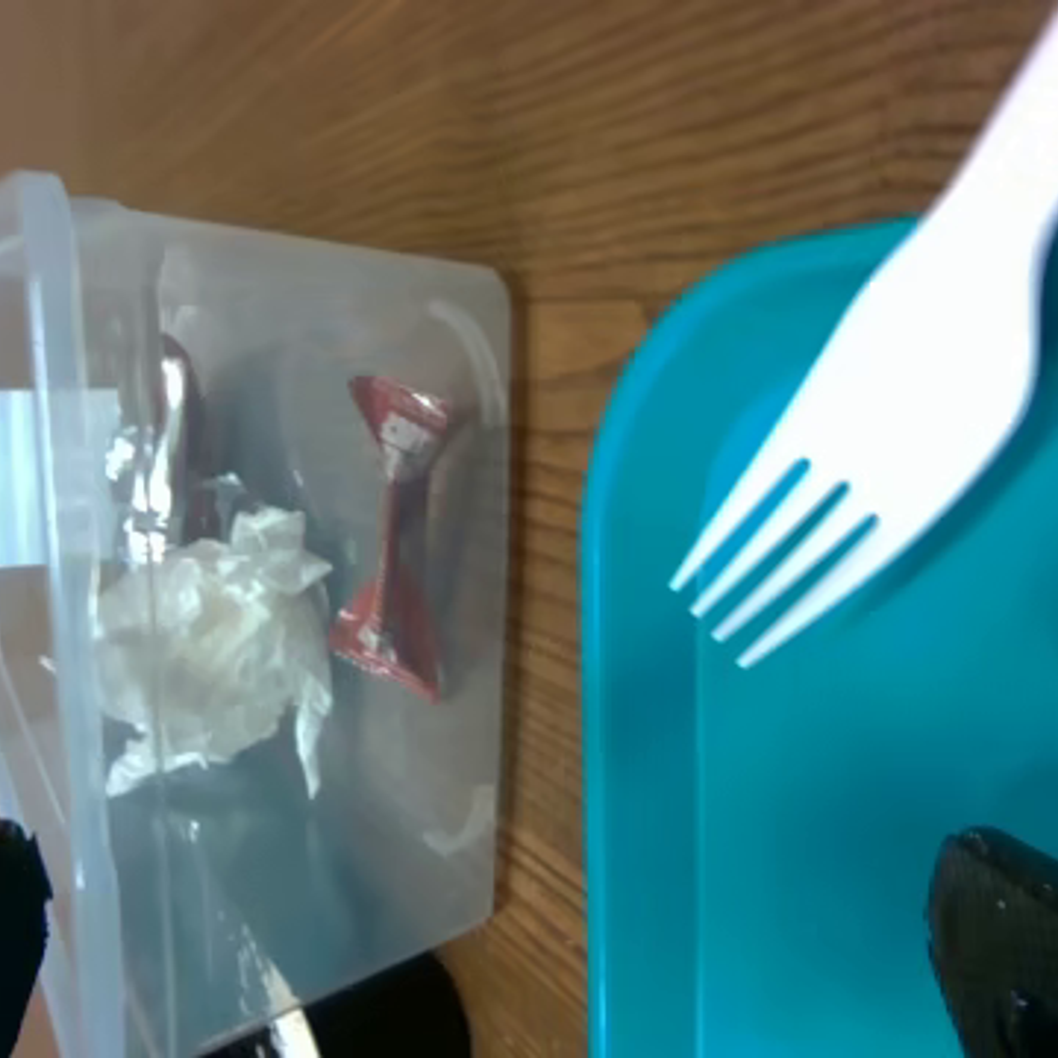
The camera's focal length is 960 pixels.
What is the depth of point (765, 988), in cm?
16.7
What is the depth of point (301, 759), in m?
0.185
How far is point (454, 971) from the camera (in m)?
0.267
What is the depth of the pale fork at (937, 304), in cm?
10.9
